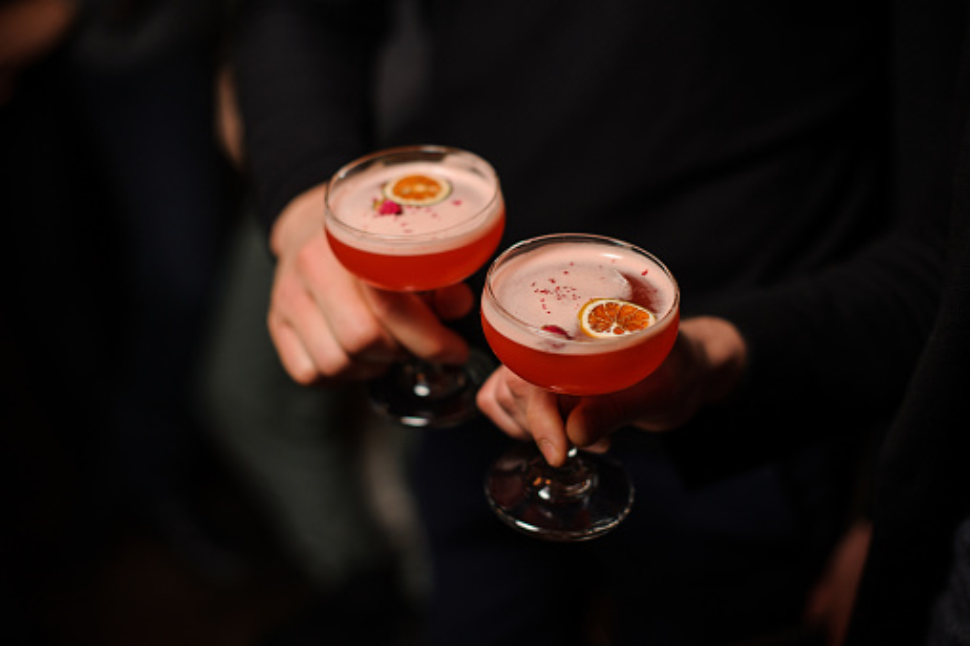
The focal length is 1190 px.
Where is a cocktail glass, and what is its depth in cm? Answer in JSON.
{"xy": [573, 367], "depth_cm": 54.1}
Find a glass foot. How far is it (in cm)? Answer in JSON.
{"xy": [558, 494], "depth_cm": 62.3}
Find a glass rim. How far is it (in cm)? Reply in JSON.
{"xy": [577, 239], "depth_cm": 60.1}
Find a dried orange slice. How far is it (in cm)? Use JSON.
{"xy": [613, 318], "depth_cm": 55.7}
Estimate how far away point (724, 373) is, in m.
0.605
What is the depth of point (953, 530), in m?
0.566
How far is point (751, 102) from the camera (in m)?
0.704
